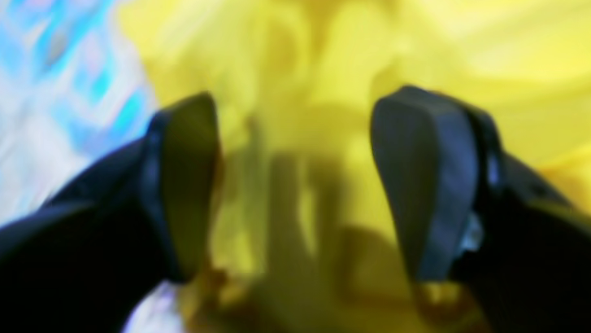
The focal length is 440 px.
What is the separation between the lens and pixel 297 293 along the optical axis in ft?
0.458

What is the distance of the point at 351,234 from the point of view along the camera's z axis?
13.1cm

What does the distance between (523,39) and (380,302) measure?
8.2cm

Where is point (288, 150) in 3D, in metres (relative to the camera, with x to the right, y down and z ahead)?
(-0.002, -0.005, 0.136)

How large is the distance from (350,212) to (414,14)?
59 mm

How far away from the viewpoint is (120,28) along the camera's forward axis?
6.03 inches

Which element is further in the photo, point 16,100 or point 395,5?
point 16,100

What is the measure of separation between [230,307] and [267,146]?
0.184ft

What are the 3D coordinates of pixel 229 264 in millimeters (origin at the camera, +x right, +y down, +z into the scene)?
(-21, 32, 149)

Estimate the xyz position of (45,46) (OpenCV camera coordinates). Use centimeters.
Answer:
(-9.1, -4.4, 16.6)

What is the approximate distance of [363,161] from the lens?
12.7 cm

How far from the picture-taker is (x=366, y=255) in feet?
0.424

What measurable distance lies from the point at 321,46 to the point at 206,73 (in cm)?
3.9

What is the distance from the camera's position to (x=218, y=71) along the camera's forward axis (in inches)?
5.59

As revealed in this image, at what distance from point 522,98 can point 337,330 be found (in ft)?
0.279

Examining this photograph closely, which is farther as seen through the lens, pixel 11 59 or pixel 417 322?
pixel 11 59

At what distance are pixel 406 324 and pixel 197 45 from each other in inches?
4.20

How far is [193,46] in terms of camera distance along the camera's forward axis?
0.472ft

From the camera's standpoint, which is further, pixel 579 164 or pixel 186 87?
pixel 186 87

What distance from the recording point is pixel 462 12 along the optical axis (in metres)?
0.114

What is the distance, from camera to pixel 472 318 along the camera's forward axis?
0.119m
